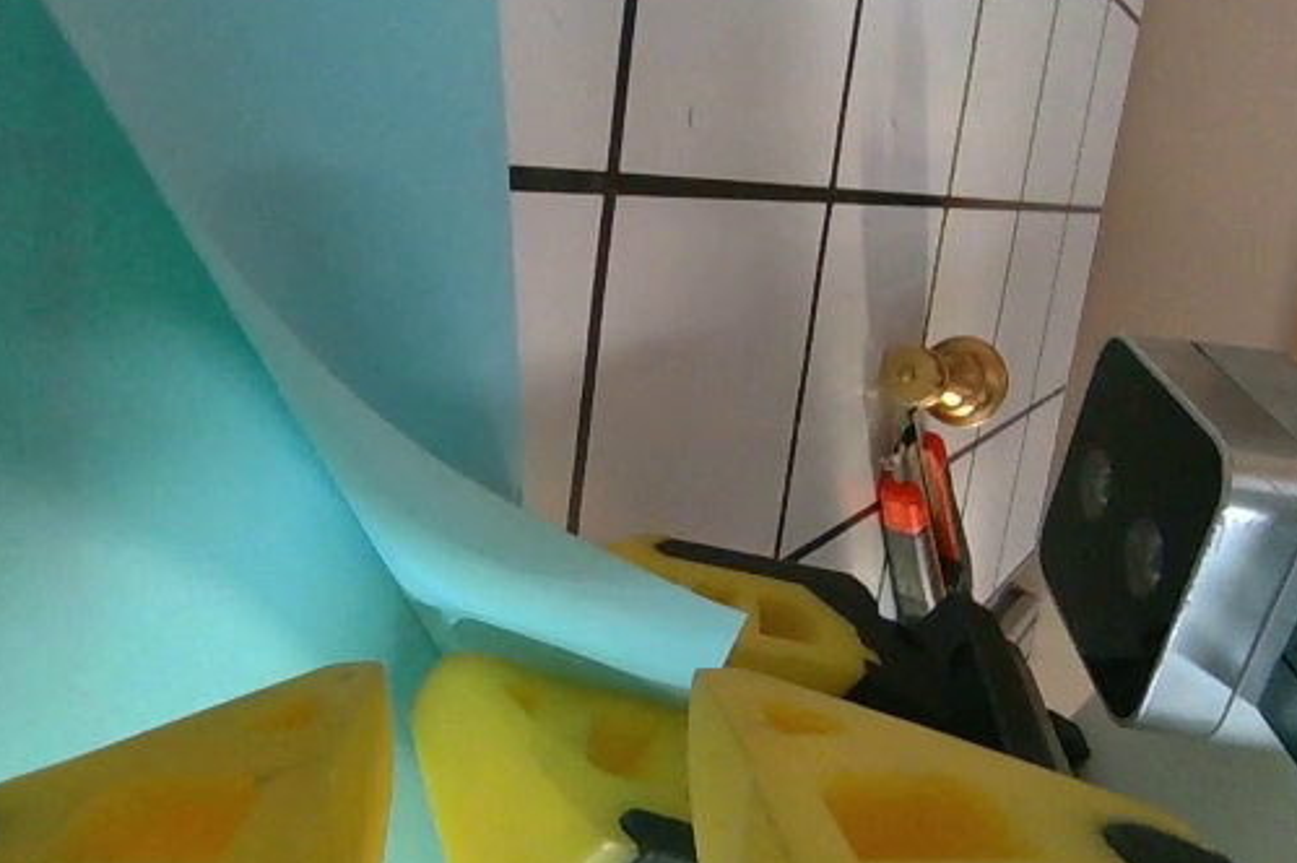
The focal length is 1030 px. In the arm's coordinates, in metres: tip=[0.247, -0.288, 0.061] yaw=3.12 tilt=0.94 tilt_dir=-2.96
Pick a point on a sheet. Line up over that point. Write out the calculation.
Sheet: pixel (84, 391)
Spot straight below the gripper: (190, 549)
Offset right in the picture ≈ -0.011 m
Offset up in the picture ≈ 0.024 m
Picture right, in the arm's axes = (cos(yaw), sin(yaw)) = (cos(3.12), sin(3.12)) = (-1.000, 0.022)
Picture up, in the arm's axes = (-sin(yaw), cos(yaw)) = (-0.022, -1.000)
Move = offset right · picture right + offset up · picture up = -0.011 · (-1.000, 0.022) + 0.024 · (-0.022, -1.000) = (0.010, -0.024) m
Goal = tip + move = (0.247, -0.288) + (0.010, -0.024) = (0.257, -0.312) m
Length of the move = √(0.010² + (-0.024)²) = 0.026 m
Already lined up (within 0.02 m)? 0.026 ≥ 0.02, so no
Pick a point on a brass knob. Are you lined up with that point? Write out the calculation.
Brass knob: pixel (960, 380)
Spot straight below the gripper: (190, 549)
Offset right in the picture ≈ 0.261 m
Offset up in the picture ≈ -0.047 m (as if seen from straight overhead; perspective puts the point's pixel above the landing spot)
Picture right, in the arm's axes = (cos(yaw), sin(yaw)) = (cos(3.12), sin(3.12)) = (-1.000, 0.022)
Picture up, in the arm's axes = (-sin(yaw), cos(yaw)) = (-0.022, -1.000)
Move = offset right · picture right + offset up · picture up = 0.261 · (-1.000, 0.022) + (-0.047) · (-0.022, -1.000) = (-0.260, 0.053) m
Goal = tip + move = (0.247, -0.288) + (-0.260, 0.053) = (-0.013, -0.235) m
Length of the move = √((-0.260)² + 0.053²) = 0.265 m
Lined up (within 0.02 m)? 0.265 ≥ 0.02, so no
